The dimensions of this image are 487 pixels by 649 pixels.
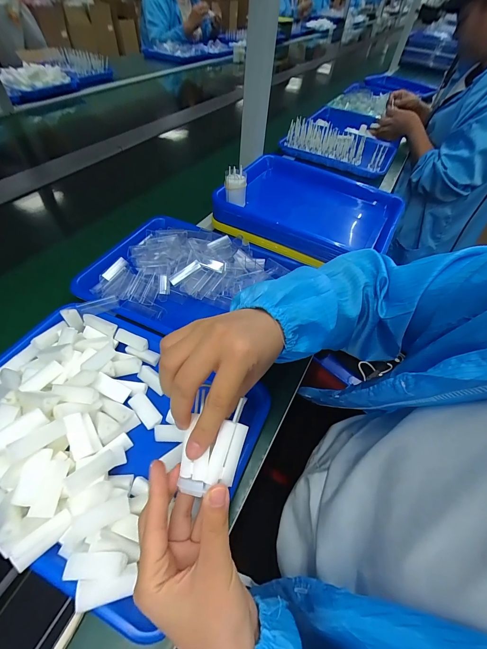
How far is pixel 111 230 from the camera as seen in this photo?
1.234 metres

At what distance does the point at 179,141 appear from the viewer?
3.655 ft

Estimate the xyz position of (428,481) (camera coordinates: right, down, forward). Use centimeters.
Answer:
(14.2, 12.0, 21.8)

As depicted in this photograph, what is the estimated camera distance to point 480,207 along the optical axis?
2.950 feet

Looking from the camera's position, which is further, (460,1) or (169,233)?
(460,1)

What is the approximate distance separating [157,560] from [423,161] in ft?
3.673

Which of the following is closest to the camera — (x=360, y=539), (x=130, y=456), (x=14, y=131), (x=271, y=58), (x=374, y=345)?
(x=360, y=539)

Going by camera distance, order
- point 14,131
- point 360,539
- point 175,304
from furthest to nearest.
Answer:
point 14,131, point 175,304, point 360,539

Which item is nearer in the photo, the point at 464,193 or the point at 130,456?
the point at 130,456

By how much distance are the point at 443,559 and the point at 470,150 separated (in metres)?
0.985

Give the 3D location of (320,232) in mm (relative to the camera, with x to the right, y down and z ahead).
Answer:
(188, -226, 700)

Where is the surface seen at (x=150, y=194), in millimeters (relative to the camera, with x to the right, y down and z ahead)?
(-348, -485, 1065)

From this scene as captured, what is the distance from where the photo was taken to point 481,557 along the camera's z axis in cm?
16.3

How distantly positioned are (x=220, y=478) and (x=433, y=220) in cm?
109.3

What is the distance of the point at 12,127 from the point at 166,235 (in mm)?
1019

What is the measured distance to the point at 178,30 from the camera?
1.766 metres

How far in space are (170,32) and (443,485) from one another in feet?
8.167

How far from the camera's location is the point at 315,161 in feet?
2.693

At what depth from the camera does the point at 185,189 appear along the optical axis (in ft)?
3.281

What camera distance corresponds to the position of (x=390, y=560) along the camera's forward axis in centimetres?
21.7

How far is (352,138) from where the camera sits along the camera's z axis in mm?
874

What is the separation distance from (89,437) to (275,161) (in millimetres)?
632

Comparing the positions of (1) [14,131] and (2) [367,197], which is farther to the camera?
(1) [14,131]
